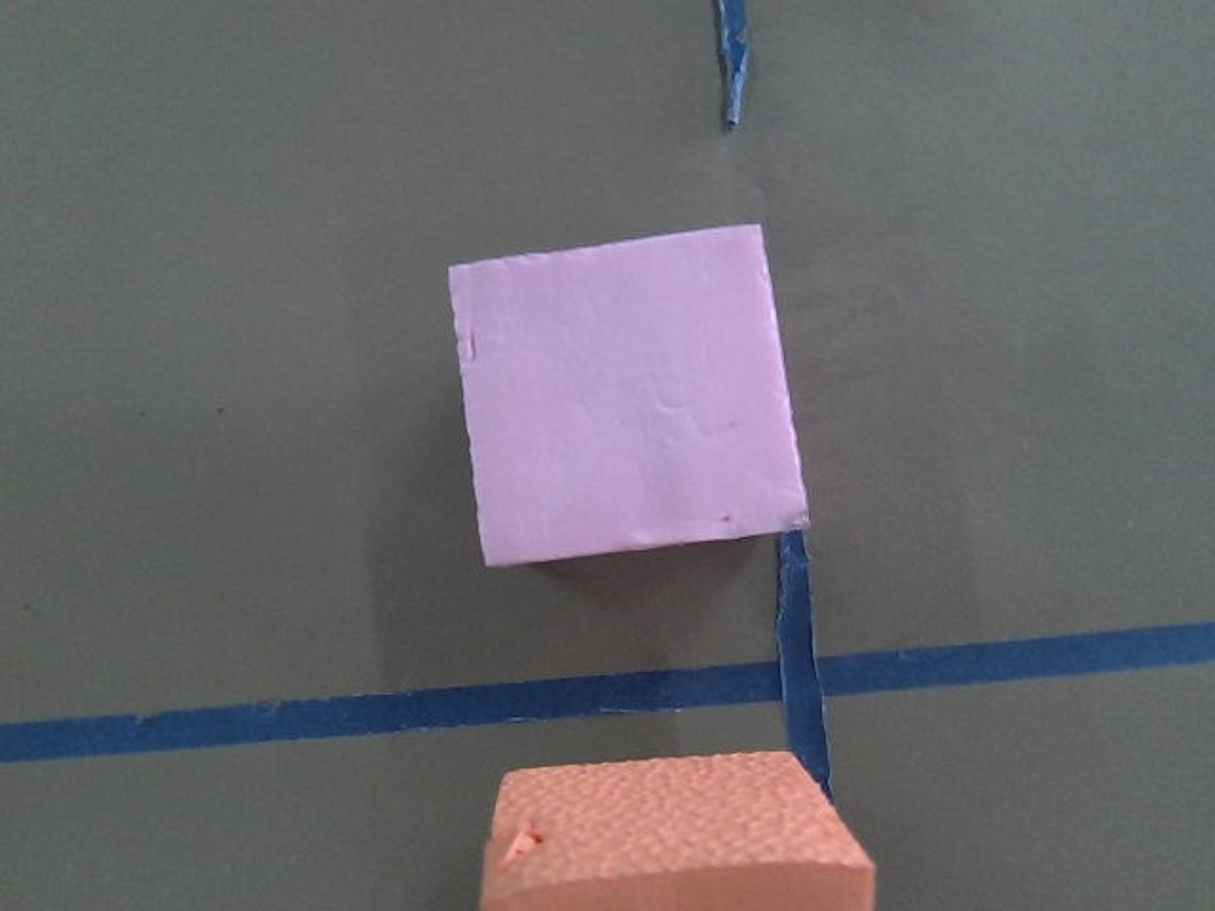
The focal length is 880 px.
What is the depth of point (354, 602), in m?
0.227
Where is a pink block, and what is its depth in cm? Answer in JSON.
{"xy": [621, 369], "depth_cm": 17.1}
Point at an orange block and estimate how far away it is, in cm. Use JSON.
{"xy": [693, 834], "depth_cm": 13.0}
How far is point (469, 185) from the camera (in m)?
0.239
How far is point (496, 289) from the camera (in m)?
0.174
